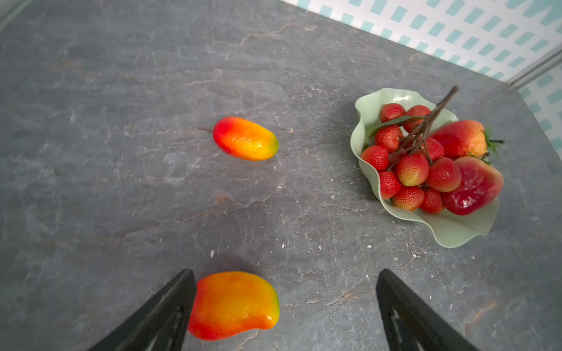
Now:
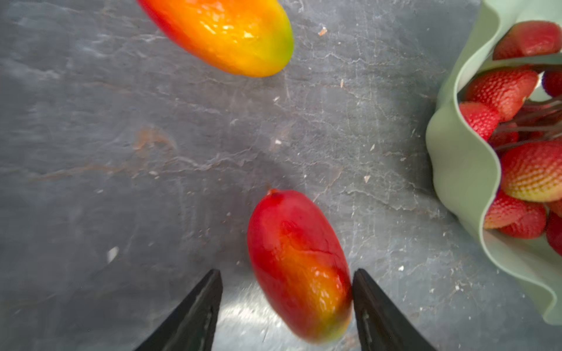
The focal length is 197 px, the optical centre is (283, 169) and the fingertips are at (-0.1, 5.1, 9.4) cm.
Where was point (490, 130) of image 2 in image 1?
[385, 156]
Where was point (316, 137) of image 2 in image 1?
[299, 181]
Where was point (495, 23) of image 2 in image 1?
[360, 115]
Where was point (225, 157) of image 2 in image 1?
[255, 199]
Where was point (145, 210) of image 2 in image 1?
[223, 230]
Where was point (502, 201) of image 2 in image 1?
[409, 191]
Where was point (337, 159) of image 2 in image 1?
[313, 190]
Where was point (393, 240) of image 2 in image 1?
[359, 230]
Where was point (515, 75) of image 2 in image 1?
[387, 129]
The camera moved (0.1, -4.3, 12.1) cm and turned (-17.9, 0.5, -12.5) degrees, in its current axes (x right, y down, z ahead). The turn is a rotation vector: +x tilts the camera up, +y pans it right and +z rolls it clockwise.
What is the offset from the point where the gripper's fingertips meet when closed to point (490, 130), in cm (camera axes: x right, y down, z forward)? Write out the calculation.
In image 1: (385, 156)
Lens distortion: small
Without the rotation = (385, 156) rotated by (17.9, -0.5, 12.5) degrees = (396, 116)
Disparity in x = 396 - 490 = -94 px
Pixels from centre = 396 - 283 = 113 px
Depth = (focal length * move right - pixels from centre * move ahead) / disparity = (197 * 0.1 - 113 * 12.1) / (-94) = (19.7 - 1367.3) / (-94) = -1347.6 / (-94) = 14.3 cm
Right of the camera ≈ 15.0 cm
Down from the camera ≈ -2.7 cm
From the fingertips = (right, down, depth) - fingertips = (15.0, -2.7, 14.3) - (-0.1, 5.1, 9.4) = (15.1, -7.8, 4.9) cm
Would the fingertips close on that exact spot? no
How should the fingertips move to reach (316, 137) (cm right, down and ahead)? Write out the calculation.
In image 1: (299, 181)
Lens distortion: small, but non-square pixels can throw off triangulation
Estimated depth ≈ 14.4 cm
Right of the camera = (x - centre x) * depth / focal length = (316 - 283) * 14.4 / 197 = 2.4 cm
Down from the camera = (y - centre y) * depth / focal length = (137 - 169) * 14.4 / 197 = -2.3 cm
From the fingertips = (right, down, depth) - fingertips = (2.4, -2.3, 14.4) - (-0.1, 5.1, 9.4) = (2.5, -7.4, 5.0) cm
Would the fingertips close on that exact spot? no
